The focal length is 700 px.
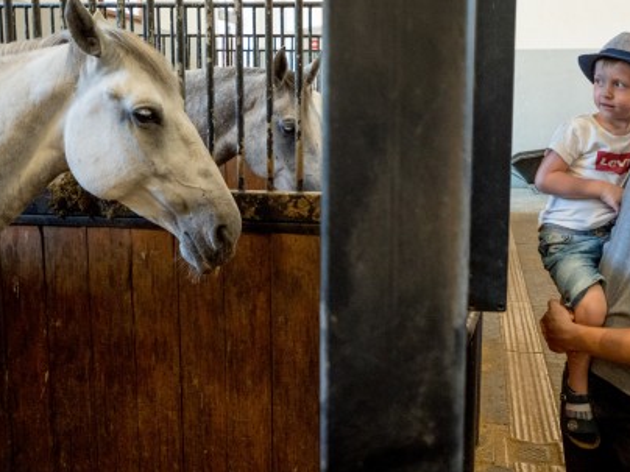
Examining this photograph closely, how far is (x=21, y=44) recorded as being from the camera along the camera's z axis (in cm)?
186

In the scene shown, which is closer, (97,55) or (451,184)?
(451,184)

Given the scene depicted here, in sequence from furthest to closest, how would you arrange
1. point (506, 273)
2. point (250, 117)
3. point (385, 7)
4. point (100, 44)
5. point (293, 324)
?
point (250, 117), point (293, 324), point (100, 44), point (506, 273), point (385, 7)

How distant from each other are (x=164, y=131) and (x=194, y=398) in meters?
0.97

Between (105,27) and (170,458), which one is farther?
(170,458)

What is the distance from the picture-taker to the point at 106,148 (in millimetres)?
1664

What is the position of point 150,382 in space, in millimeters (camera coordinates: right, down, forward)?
(-522, 468, 2324)

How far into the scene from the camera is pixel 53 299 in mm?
2359

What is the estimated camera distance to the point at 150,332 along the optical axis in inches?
90.6

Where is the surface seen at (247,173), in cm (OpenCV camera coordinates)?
(-40, -38, 425)

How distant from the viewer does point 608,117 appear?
5.74ft

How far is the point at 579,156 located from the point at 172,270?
1272mm

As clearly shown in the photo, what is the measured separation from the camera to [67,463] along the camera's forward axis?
2437 mm

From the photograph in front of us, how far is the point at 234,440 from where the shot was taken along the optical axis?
2.28 m

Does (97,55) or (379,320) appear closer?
(379,320)

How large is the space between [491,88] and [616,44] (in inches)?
48.3

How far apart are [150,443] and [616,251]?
5.26ft

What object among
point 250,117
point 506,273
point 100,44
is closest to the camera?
point 506,273

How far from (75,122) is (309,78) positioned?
1.64 m

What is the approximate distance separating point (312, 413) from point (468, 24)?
1.83 metres

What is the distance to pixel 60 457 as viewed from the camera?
2.44 meters

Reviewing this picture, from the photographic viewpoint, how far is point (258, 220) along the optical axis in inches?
84.0

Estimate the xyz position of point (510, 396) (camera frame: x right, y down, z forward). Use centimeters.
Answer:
(101, 83, 357)
